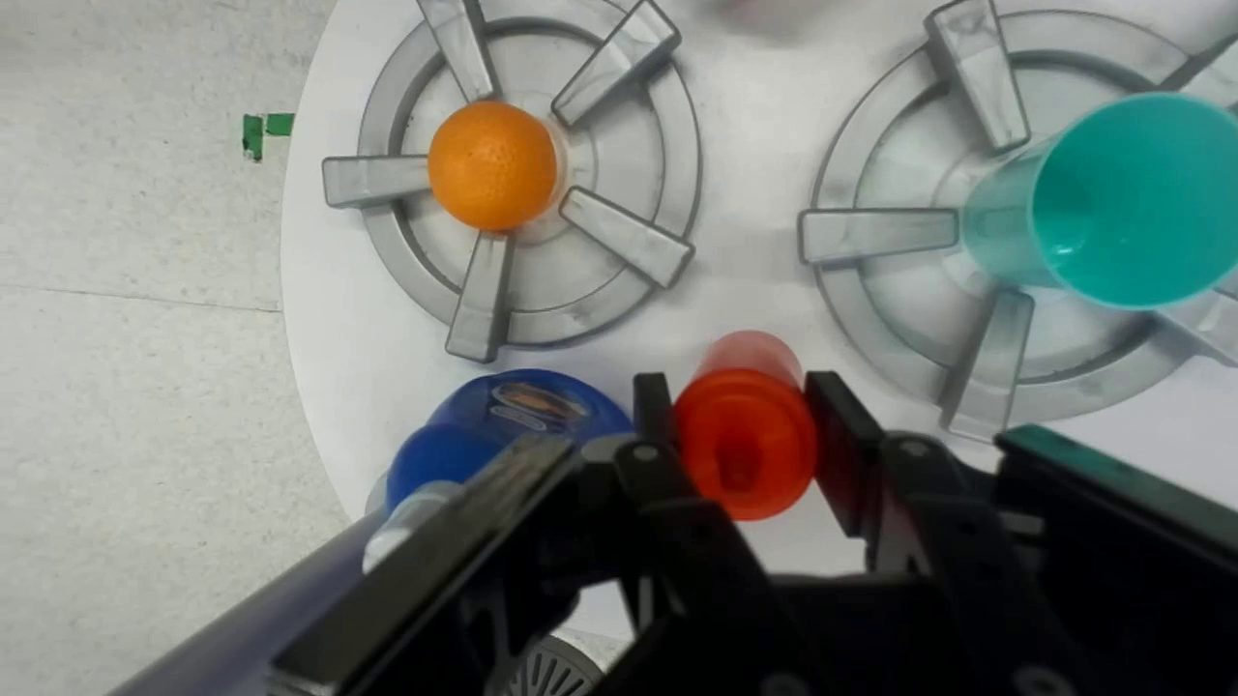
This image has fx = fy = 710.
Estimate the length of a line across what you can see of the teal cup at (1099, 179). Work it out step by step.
True span ≈ 4.7 cm
Endpoints: (1099, 109), (1099, 303)
Span in pixels = 303 - 109 = 194 px
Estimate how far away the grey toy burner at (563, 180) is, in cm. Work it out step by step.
True span ≈ 13.8 cm
Endpoints: (324, 180), (699, 180)
Span in pixels = 699 - 324 = 375 px
Depth = focal length × true span / span in pixels = 710 × 13.8 / 375 = 26.1 cm
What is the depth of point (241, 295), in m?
0.838
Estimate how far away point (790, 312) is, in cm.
26.1
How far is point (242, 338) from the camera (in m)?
0.843
